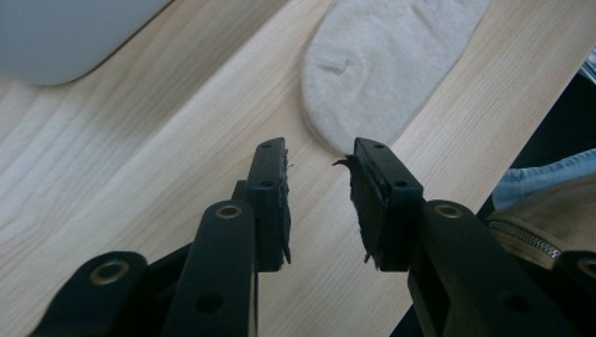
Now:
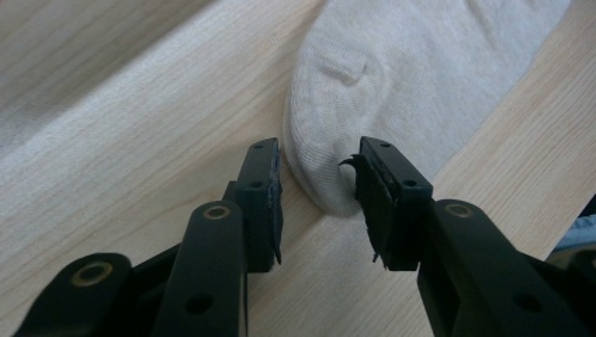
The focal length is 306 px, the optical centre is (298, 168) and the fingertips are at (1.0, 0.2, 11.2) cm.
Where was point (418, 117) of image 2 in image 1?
[387, 87]
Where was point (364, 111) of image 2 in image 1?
[351, 88]
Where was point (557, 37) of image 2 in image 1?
[489, 21]
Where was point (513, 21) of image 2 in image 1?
[449, 17]
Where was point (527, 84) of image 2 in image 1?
[471, 57]
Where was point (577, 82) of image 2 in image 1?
[510, 51]
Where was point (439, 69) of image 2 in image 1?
[397, 55]
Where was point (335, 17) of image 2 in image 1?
[325, 34]
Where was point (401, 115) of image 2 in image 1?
[376, 87]
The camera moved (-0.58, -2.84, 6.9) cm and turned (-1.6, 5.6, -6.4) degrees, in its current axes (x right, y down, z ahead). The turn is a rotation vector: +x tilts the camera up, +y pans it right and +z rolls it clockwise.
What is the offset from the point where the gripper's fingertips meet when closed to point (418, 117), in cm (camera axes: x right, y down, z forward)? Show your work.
In image 1: (387, 87)
Lens distortion: small
Corrected for the turn = (387, 87) rotated by (1.6, -5.6, 6.4) degrees = (365, 89)
Parallax in x = 365 - 418 = -53 px
Pixels from centre = 365 - 298 = 67 px
Depth = (focal length · move right - pixels from centre · move ahead) / parallax = (306 · (-0.58) - 67 · 6.9) / (-53) = (-177.48 - 462.3) / (-53) = -639.78 / (-53) = 12.1 cm
Right of the camera = (x - centre x) · depth / focal length = (418 - 298) · 12.1 / 306 = 4.7 cm
Down from the camera = (y - centre y) · depth / focal length = (117 - 168) · 12.1 / 306 = -2.0 cm
From the fingertips = (right, down, depth) - fingertips = (4.7, -2.0, 12.1) - (1.0, 0.2, 11.2) = (3.7, -2.2, 0.9) cm
Is that point where the fingertips would close? no
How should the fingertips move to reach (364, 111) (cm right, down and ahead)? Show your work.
In image 1: (351, 88)
Lens distortion: small
Corrected for the turn = (351, 88) rotated by (1.6, -5.6, 6.4) degrees = (330, 85)
Parallax in x = 330 - 364 = -34 px
Pixels from centre = 330 - 298 = 32 px
Depth = (focal length · move right - pixels from centre · move ahead) / parallax = (306 · (-0.58) - 32 · 6.9) / (-34) = (-177.48 - 220.8) / (-34) = -398.28 / (-34) = 11.7 cm
Right of the camera = (x - centre x) · depth / focal length = (364 - 298) · 11.7 / 306 = 2.5 cm
Down from the camera = (y - centre y) · depth / focal length = (111 - 168) · 11.7 / 306 = -2.2 cm
From the fingertips = (right, down, depth) - fingertips = (2.5, -2.2, 11.7) - (1.0, 0.2, 11.2) = (1.5, -2.4, 0.5) cm
Is that point where the fingertips would close? no
